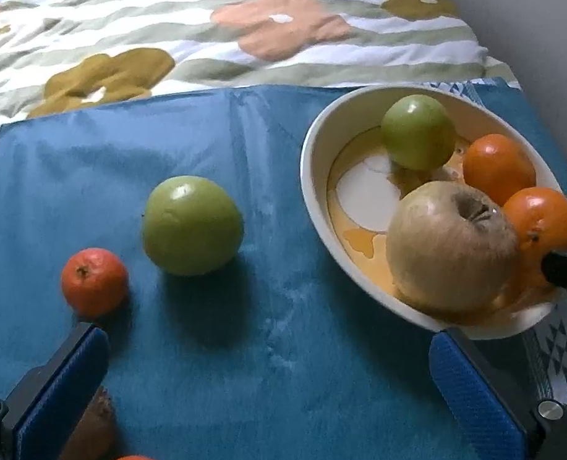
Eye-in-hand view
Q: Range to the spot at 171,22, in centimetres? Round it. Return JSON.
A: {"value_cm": 67}
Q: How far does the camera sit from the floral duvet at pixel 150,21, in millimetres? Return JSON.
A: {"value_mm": 674}
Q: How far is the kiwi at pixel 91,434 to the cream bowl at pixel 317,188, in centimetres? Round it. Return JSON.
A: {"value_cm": 18}
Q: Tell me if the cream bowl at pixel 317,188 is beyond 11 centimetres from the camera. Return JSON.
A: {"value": true}
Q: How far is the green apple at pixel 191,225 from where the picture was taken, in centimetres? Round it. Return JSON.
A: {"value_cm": 18}
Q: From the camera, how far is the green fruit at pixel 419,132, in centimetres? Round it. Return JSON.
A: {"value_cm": 23}
